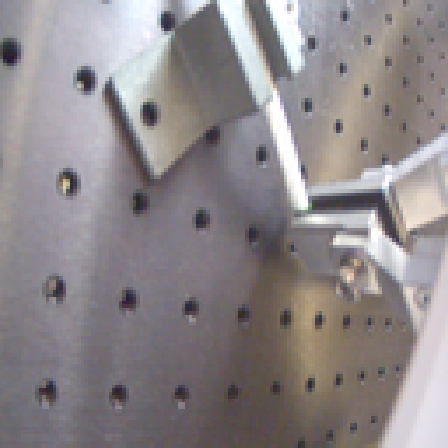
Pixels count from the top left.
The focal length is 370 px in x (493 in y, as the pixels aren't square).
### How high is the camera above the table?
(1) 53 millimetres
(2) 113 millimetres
2

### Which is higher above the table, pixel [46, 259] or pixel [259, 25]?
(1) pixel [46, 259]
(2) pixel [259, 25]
2

